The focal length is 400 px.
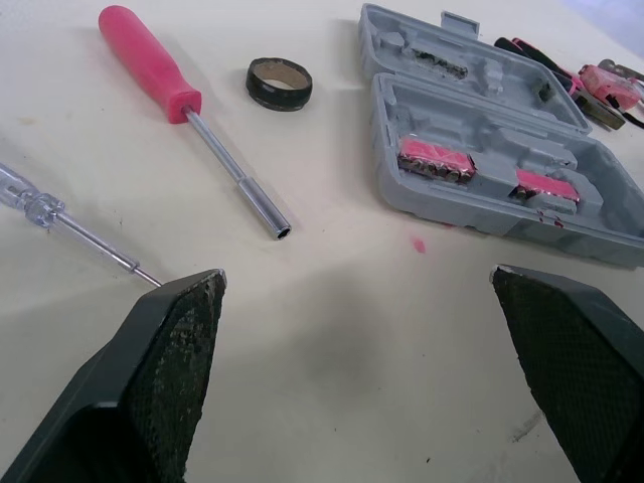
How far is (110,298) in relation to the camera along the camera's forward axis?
0.406 feet

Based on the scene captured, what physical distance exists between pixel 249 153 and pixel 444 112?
14.1cm

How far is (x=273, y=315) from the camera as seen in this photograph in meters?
0.140

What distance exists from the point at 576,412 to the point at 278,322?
92 millimetres

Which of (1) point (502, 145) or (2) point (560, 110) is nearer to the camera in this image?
(1) point (502, 145)

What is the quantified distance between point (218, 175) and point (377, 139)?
0.087m

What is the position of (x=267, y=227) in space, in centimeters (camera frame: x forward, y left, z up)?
(16.5, 2.4, 0.5)

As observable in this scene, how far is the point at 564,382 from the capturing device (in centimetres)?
7.3

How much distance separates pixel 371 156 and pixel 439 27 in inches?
7.58

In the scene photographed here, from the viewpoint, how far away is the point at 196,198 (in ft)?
0.537

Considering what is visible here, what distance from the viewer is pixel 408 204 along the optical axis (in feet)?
0.636

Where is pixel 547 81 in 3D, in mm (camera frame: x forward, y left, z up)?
(355, -200, 144)

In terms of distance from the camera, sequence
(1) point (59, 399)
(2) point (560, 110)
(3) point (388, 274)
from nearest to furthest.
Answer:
(1) point (59, 399)
(3) point (388, 274)
(2) point (560, 110)

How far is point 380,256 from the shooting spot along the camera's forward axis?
0.177 meters

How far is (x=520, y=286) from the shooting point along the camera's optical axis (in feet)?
0.296

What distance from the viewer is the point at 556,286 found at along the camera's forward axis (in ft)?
0.253

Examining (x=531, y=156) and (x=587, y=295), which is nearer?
(x=587, y=295)

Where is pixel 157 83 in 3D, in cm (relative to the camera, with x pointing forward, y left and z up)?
(18.7, 8.0, 7.5)

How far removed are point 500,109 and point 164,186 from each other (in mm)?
224

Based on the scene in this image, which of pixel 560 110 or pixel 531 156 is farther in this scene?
pixel 560 110

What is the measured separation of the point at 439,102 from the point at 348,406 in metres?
0.203

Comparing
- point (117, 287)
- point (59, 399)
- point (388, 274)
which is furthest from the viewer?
point (388, 274)

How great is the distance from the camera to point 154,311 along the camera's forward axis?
6.9 centimetres
